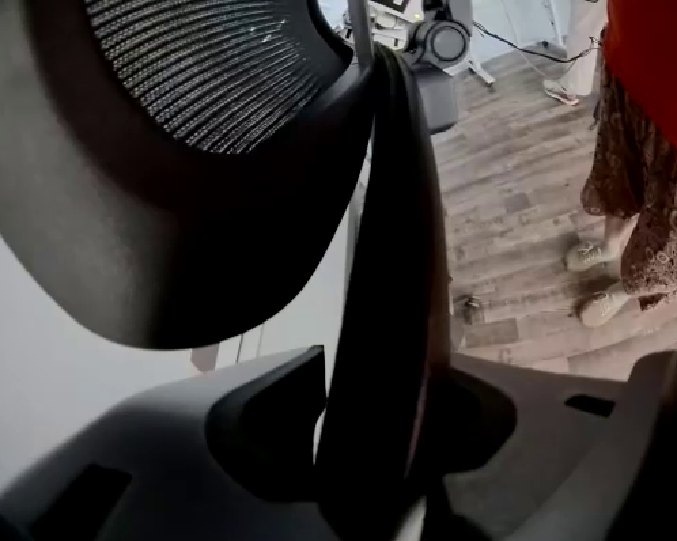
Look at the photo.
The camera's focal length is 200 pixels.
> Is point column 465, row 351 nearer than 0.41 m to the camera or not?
no
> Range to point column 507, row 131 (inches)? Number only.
35.1
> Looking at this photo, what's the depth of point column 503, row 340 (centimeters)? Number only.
69.5
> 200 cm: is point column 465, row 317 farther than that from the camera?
no
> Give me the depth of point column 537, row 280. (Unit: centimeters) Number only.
64.9
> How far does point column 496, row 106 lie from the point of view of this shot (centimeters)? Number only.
98.3
